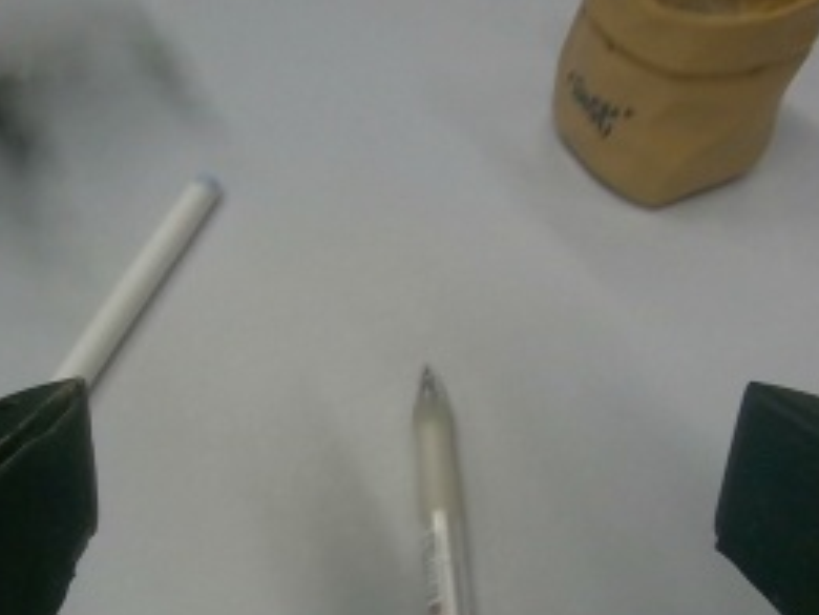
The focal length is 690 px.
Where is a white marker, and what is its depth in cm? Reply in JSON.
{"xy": [140, 279], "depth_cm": 26.2}
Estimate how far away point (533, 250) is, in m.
0.261
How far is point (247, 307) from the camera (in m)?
0.261
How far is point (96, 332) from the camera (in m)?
0.248
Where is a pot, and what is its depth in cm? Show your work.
Location: (678, 89)
Edges: (555, 100), (779, 100)
Apparent size = 779 − 555 = 224 px
Actual size ≈ 7.8 cm
Distance from the camera = focal length × actual size ÷ apparent size = 690 × 7.8 ÷ 224 = 24.0 cm
